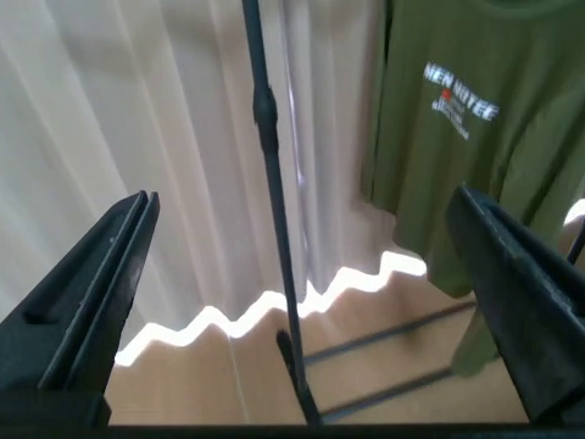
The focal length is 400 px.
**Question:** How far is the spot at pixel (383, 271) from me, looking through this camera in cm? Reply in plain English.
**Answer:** Approximately 122.8 cm.

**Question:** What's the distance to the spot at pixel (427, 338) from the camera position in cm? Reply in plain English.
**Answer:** Looks like 110.8 cm.

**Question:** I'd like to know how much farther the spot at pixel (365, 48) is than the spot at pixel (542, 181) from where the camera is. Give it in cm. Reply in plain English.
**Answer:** By about 28.6 cm.

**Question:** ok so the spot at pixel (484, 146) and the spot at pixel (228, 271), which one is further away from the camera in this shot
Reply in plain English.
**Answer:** It would be the spot at pixel (228, 271).

